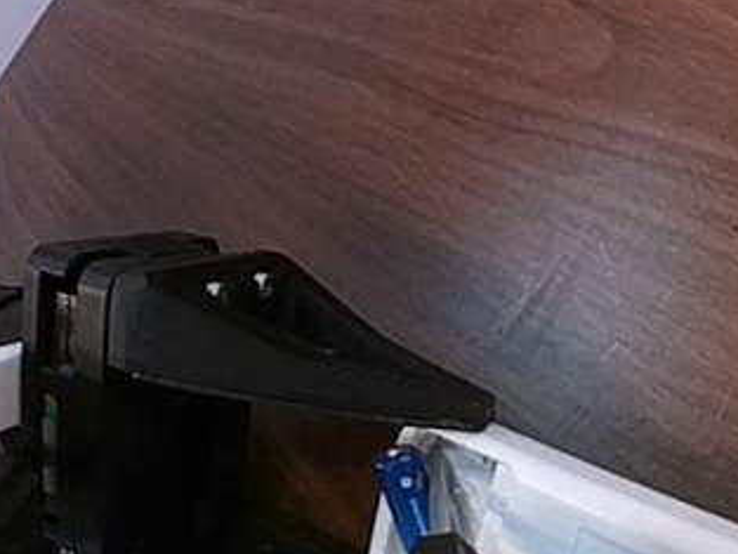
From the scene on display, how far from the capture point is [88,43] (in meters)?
0.45

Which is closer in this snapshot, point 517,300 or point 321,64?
point 517,300

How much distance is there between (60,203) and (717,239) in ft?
1.05

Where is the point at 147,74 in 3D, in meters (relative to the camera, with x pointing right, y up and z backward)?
(-0.113, 0.102, -0.388)

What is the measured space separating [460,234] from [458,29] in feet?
0.27

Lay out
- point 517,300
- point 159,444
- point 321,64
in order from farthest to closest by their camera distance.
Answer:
point 321,64 > point 517,300 > point 159,444

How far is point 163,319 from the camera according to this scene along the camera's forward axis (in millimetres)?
158

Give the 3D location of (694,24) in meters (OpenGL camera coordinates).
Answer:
(0.095, 0.075, -0.215)

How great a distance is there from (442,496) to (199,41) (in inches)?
10.88

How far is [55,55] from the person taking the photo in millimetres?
478

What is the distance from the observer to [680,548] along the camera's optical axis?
0.13 meters

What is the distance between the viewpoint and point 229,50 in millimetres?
350

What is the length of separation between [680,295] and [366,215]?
0.11 metres

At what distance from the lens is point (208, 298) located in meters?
0.16

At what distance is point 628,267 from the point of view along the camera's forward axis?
7.88 inches

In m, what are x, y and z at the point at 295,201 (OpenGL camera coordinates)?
(-0.026, 0.027, -0.284)

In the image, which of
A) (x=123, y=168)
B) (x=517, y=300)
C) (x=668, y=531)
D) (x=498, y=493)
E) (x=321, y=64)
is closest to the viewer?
(x=668, y=531)

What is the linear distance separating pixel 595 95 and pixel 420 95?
0.07 meters

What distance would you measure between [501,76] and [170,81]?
0.19 meters

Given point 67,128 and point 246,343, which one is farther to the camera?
point 67,128

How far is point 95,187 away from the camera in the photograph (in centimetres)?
37.5

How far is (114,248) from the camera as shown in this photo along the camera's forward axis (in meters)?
0.18

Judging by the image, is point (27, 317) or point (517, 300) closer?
point (27, 317)
